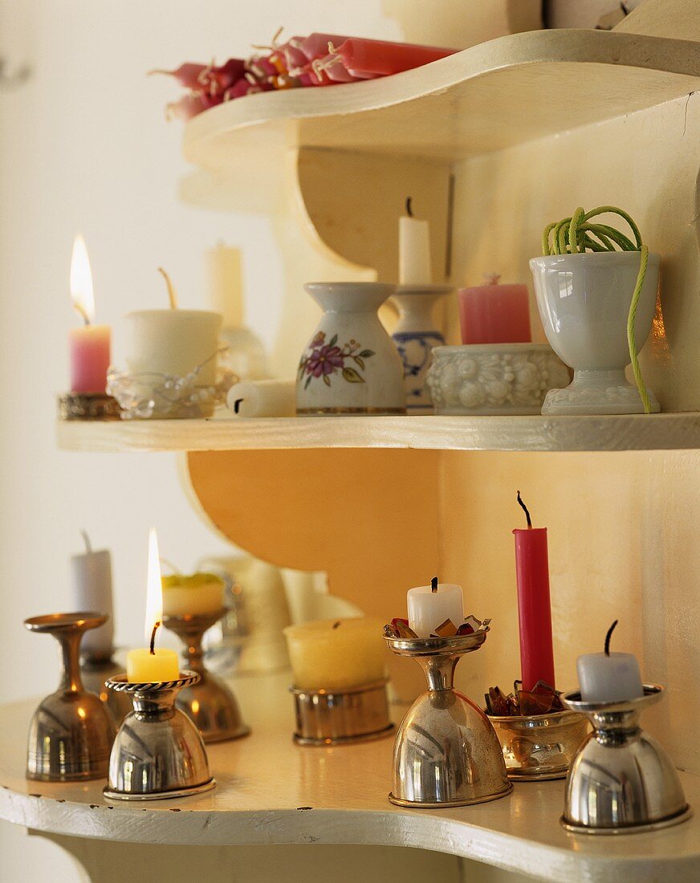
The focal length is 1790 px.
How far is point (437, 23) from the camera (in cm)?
86.0
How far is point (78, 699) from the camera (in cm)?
83.4
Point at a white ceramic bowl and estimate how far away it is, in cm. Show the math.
Position in the image: (494, 377)
Edges: (427, 380), (568, 372)
Size in pixels = √((568 − 427)² + (380 − 372)²) = 141 px
True size ≈ 5.9 cm
Distance = focal length × true size / size in pixels = 1790 × 5.9 / 141 = 74.9 cm
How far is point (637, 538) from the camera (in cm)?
78.6
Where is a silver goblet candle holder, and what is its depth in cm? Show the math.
Position in the image: (445, 733)
Edges: (434, 637), (452, 805)
Size in pixels = √((452 − 434)² + (805 − 637)²) = 169 px
True size ≈ 6.9 cm
Distance = focal length × true size / size in pixels = 1790 × 6.9 / 169 = 73.1 cm
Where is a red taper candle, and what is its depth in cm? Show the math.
Position in the image: (534, 604)
Edges: (518, 491), (534, 685)
Size in pixels = √((534 − 518)² + (685 − 491)²) = 195 px
True size ≈ 8.5 cm
Distance = focal length × true size / size in pixels = 1790 × 8.5 / 195 = 78.0 cm
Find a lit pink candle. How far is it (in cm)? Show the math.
Position in the image: (87, 335)
Edges: (79, 236), (91, 391)
Size in pixels = √((91 − 79)² + (391 − 236)²) = 155 px
True size ≈ 7.6 cm
Distance = focal length × true size / size in pixels = 1790 × 7.6 / 155 = 87.8 cm
